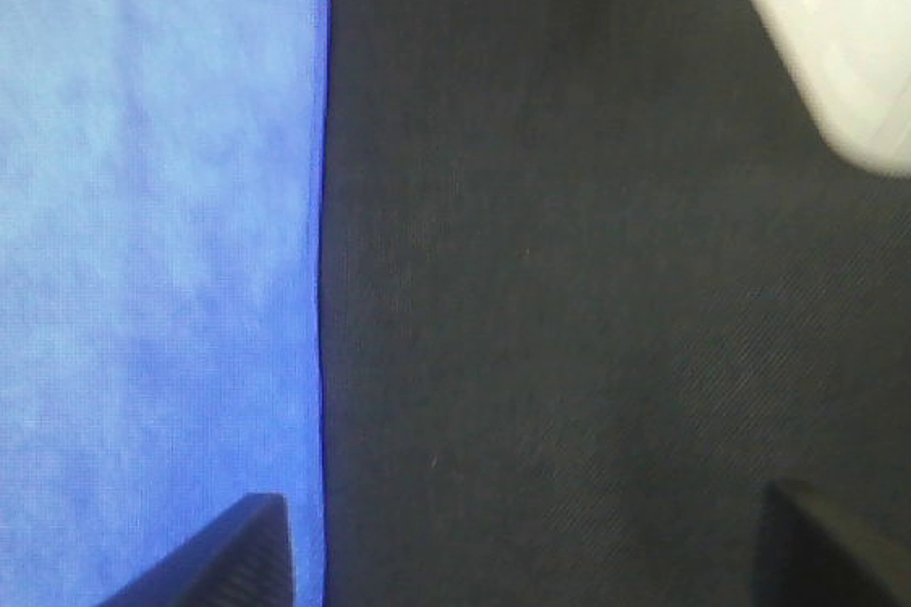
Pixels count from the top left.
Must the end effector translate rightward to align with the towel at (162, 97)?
no
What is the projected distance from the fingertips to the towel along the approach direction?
28.7 cm
